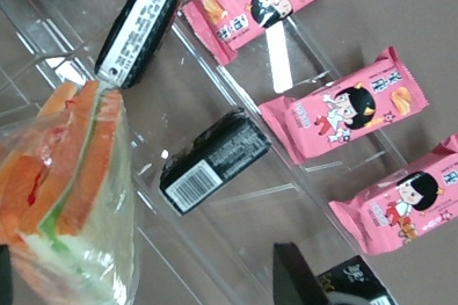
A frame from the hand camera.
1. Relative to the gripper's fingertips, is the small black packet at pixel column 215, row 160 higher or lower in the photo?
Higher.
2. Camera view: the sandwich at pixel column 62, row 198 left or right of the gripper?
Left.
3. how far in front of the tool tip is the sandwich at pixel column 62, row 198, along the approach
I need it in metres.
Approx. 0.028 metres.
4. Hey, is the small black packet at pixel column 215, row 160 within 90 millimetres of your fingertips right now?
No.
